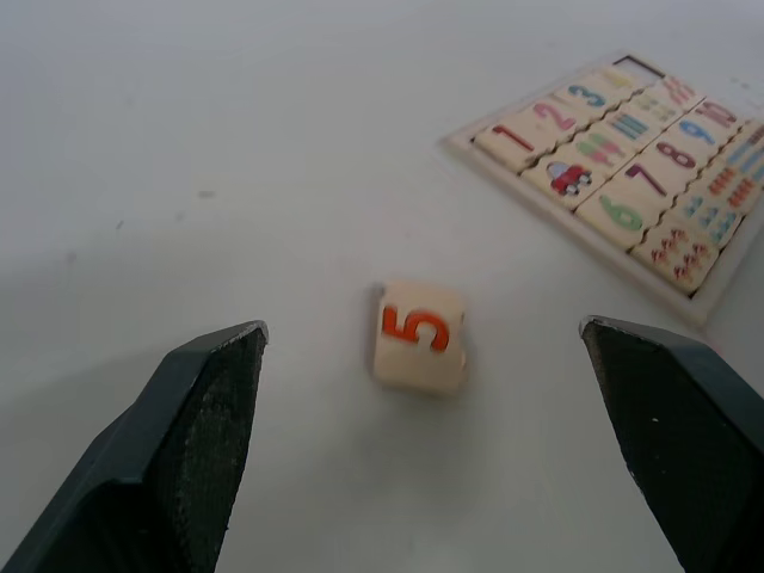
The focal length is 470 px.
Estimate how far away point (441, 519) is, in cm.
11.4
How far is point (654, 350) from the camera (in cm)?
7.6
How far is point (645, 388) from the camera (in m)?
0.08
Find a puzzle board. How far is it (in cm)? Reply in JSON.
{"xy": [640, 164], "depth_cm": 22.4}
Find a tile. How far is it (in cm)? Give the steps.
Location: (420, 357)
Edges: (376, 333), (461, 341)
Size in pixels = sqrt((461 - 376)^2 + (341 - 333)^2) = 85 px
True size: about 2.6 cm
Depth = focal length * true size / size in pixels = 470 * 2.6 / 85 = 14.4 cm
